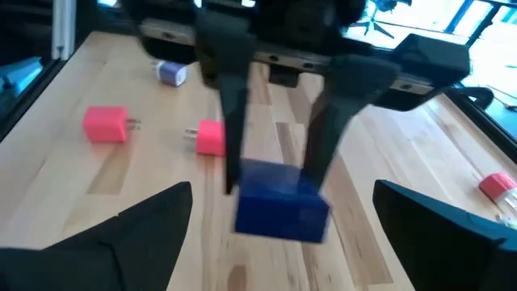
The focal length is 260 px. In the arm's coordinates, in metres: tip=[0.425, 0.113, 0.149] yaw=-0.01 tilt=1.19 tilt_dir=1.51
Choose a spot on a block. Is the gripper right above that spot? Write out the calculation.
Block: at (282, 208)
Where the gripper would land: (289, 189)
Offset right in the image ≈ -0.005 m
Offset up in the image ≈ -0.014 m
Image right, in the arm's axes = (cos(yaw), sin(yaw)) = (cos(-0.01), sin(-0.01)) = (1.000, -0.010)
Image up, in the arm's axes = (-sin(yaw), cos(yaw)) = (0.010, 1.000)
Move = offset right × image right + offset up × image up = -0.005 × (1.000, -0.010) + (-0.014) × (0.010, 1.000) = (-0.005, -0.014) m
Goal = tip + move = (0.425, 0.113) + (-0.005, -0.014) = (0.420, 0.099) m
Length of the move = √((-0.005)² + (-0.014)²) = 0.015 m
Lined up (within 0.02 m)? 0.015 < 0.02, so yes
